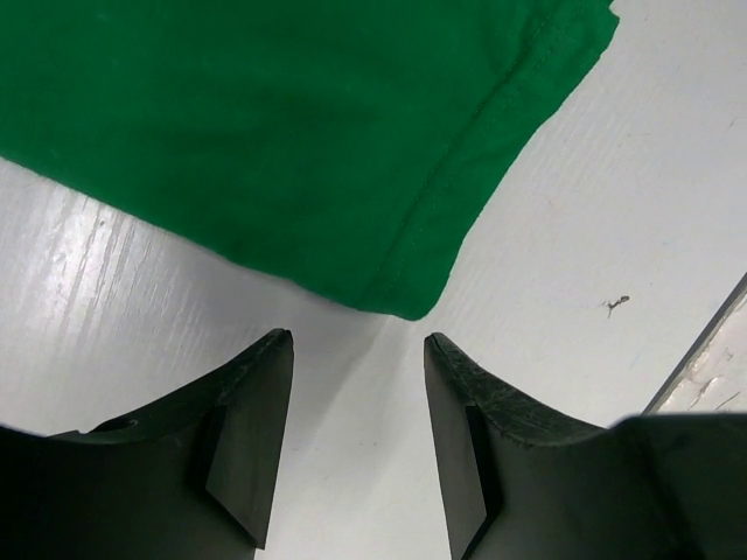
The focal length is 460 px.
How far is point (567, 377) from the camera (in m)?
0.222
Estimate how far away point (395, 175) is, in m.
0.145
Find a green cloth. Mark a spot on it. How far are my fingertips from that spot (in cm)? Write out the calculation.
Where the fingertips would meet: pixel (358, 336), depth: about 14.9 cm
Green cloth: pixel (328, 142), depth: about 13.5 cm
Ahead = object depth - fingertip depth = 13.5 - 14.9 = -1.4 cm
Right of the fingertips: about -0.8 cm
Down from the fingertips: about -5.9 cm
Total distance = sqrt(ahead^2 + right^2 + down^2) = sqrt((-1.4)^2 + (-0.8)^2 + (-5.9)^2) = 6.1 cm
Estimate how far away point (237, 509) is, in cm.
9.0
